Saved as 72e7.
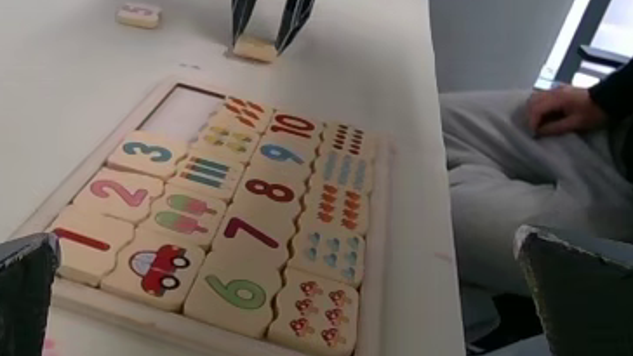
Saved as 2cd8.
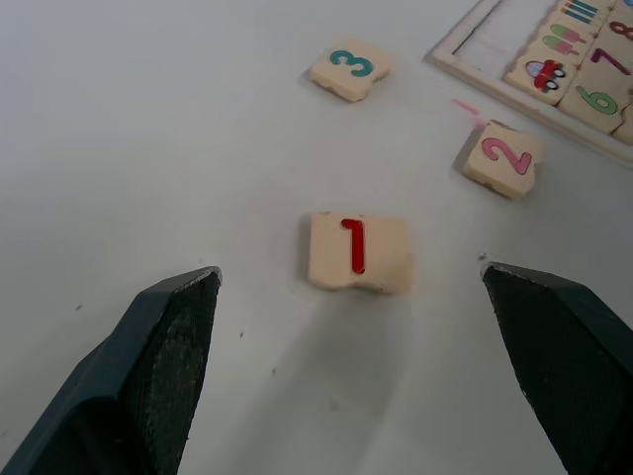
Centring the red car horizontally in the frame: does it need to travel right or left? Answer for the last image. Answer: left
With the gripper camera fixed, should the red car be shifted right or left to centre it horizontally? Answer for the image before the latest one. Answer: right
